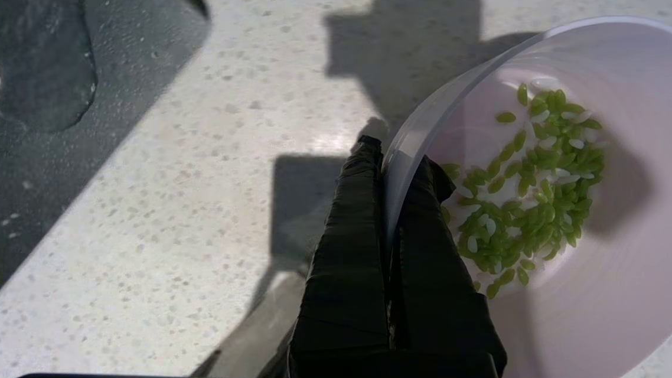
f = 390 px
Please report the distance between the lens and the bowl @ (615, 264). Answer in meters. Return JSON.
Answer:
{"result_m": 0.154}
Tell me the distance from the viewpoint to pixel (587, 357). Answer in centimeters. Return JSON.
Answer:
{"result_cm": 14.6}
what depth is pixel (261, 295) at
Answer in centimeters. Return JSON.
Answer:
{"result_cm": 18.5}
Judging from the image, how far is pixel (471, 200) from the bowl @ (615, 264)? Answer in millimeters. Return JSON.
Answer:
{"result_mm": 65}
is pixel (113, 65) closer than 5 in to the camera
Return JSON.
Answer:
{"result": false}
